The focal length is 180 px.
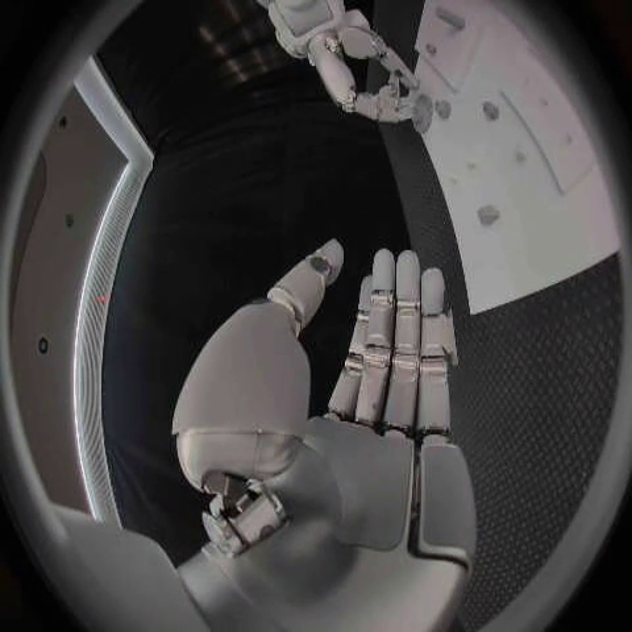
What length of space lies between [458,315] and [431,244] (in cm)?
12.5

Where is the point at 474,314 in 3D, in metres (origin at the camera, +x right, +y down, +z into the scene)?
(0.210, -0.004, 0.186)

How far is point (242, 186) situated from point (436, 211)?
0.908 m

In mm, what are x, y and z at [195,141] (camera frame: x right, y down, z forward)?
(-943, -1079, 918)

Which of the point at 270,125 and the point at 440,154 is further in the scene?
the point at 270,125

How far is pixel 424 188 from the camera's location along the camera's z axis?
0.277 metres

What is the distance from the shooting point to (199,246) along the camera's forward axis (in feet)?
2.332

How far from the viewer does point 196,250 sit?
0.704 m

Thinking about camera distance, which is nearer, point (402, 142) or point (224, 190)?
point (402, 142)

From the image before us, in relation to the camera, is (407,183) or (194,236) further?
(194,236)

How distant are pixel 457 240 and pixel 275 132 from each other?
117.9 centimetres

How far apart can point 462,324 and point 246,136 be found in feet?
4.449

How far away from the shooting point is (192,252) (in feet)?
2.303

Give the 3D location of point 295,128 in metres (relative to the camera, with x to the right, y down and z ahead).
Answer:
(-0.138, -0.903, 0.836)

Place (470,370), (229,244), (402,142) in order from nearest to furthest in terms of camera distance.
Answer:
(470,370), (402,142), (229,244)

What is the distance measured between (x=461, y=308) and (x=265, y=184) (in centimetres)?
91.4

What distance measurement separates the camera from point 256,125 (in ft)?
2.973

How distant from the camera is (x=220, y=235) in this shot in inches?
28.49

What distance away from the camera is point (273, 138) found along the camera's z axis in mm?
867

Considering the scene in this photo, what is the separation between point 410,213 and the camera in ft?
1.156

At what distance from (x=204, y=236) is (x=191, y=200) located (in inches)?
11.68

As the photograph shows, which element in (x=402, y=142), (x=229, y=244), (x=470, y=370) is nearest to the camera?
(x=470, y=370)

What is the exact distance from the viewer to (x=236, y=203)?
0.771 meters
